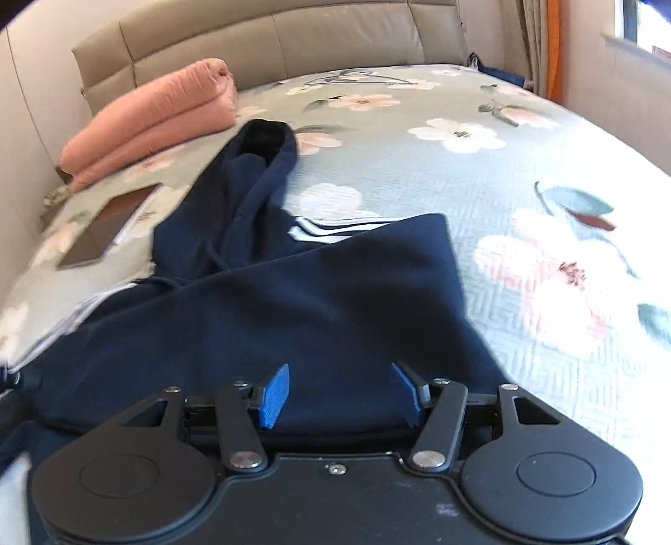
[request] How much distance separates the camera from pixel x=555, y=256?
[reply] 11.5 inches
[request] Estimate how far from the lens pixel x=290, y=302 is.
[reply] 10.6 inches
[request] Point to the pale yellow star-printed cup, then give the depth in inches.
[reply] not in the image
